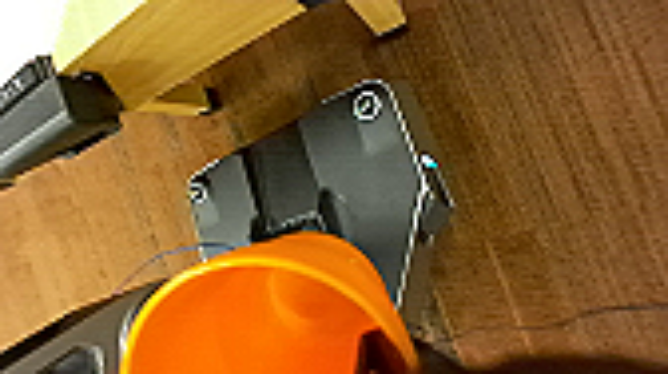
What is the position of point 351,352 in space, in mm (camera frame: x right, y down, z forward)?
(8, 71, 154)

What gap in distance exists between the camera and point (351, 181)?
0.76 metres

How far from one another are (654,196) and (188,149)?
1.39 m

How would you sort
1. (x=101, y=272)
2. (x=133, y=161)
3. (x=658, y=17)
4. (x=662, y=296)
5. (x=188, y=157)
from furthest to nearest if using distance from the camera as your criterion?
(x=101, y=272) > (x=133, y=161) > (x=188, y=157) > (x=662, y=296) > (x=658, y=17)

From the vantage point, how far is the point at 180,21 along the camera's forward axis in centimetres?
35.9

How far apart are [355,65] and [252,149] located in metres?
0.38

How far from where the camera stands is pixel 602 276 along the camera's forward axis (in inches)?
33.55

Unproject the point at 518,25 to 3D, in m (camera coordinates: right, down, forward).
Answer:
(0.439, -0.382, 0.848)

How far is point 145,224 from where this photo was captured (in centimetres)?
153.9

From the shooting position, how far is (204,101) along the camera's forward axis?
3.927ft

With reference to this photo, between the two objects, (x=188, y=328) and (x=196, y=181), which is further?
(x=196, y=181)

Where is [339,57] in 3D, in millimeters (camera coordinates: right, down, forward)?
(19, -376, 1044)

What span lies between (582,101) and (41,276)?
258.4 centimetres

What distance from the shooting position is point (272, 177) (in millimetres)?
908

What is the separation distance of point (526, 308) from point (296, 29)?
101.4 centimetres

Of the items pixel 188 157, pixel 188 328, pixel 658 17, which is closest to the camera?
pixel 188 328

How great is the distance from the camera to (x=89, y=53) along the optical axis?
36.8 cm

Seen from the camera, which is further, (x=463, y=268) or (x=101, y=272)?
(x=101, y=272)

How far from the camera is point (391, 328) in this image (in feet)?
0.39

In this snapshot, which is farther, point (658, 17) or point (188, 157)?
point (188, 157)

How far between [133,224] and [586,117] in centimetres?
167.5

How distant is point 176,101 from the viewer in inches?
42.41

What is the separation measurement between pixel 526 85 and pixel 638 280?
51.8 centimetres
